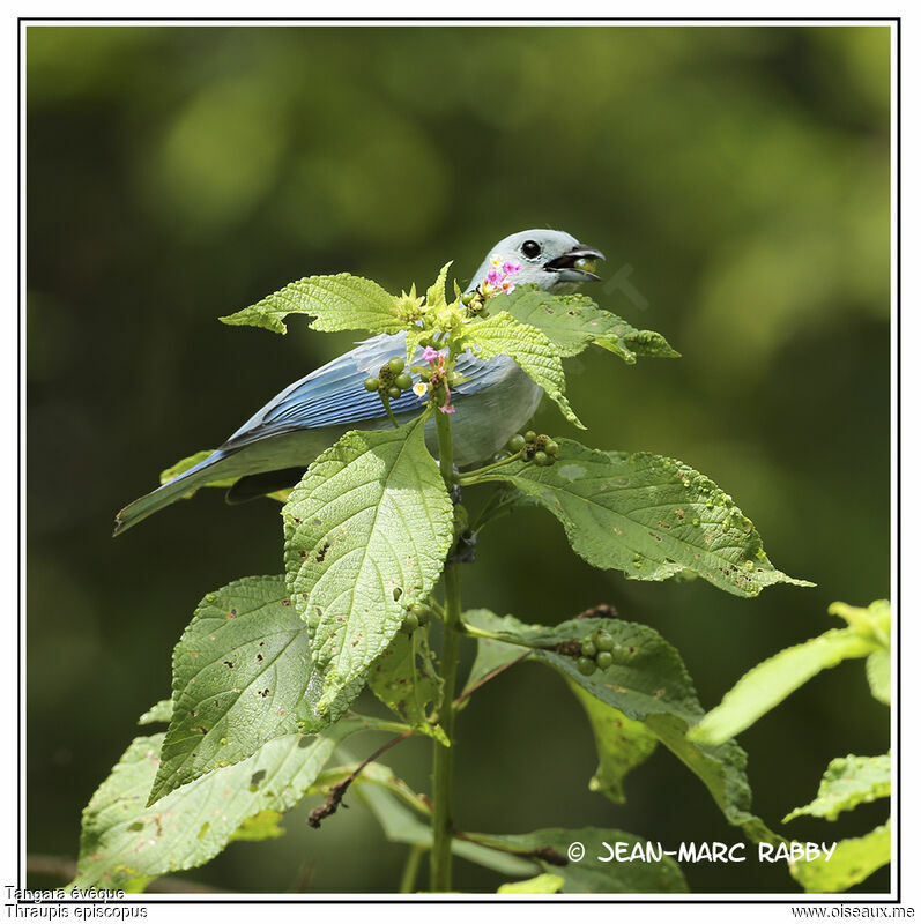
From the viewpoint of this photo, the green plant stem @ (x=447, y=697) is 41 cm away.
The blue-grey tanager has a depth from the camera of 48 cm.
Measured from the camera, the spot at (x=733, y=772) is 43 cm away.
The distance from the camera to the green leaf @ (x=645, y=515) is 40 cm.
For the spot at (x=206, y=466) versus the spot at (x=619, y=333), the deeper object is the spot at (x=206, y=466).
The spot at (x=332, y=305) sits 38 cm from the camera.
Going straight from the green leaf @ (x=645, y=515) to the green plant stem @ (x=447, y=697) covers 7 cm.
